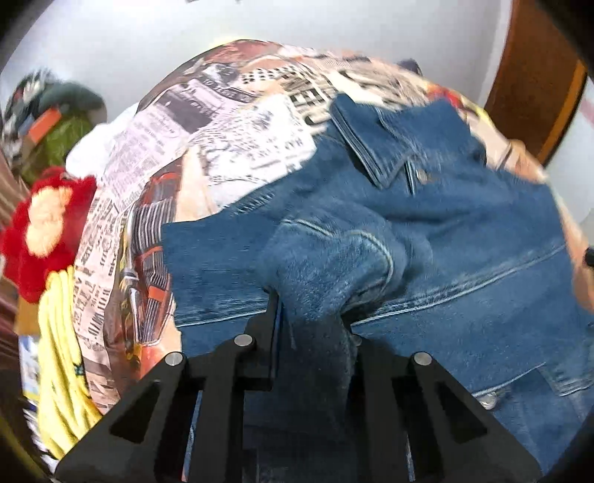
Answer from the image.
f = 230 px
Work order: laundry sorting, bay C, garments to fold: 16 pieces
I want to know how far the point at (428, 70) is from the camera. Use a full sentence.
The distance from the camera to the point at (428, 70) comes out to 1135 millimeters.
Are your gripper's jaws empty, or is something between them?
Fabric is bunched between them
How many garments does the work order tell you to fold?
16 pieces
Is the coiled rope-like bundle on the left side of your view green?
No, the coiled bundle on the left is yellow.
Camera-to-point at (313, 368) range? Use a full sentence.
In camera coordinates, the point at (313, 368) has a depth of 103 millimeters.
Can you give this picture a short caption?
Gripper handling clothing on a printed cover
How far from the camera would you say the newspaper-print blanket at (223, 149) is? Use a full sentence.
From the viewpoint of this photo, the newspaper-print blanket at (223, 149) is 256 millimeters away.
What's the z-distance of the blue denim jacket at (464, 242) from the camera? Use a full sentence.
In camera coordinates, the blue denim jacket at (464, 242) has a depth of 164 millimeters.
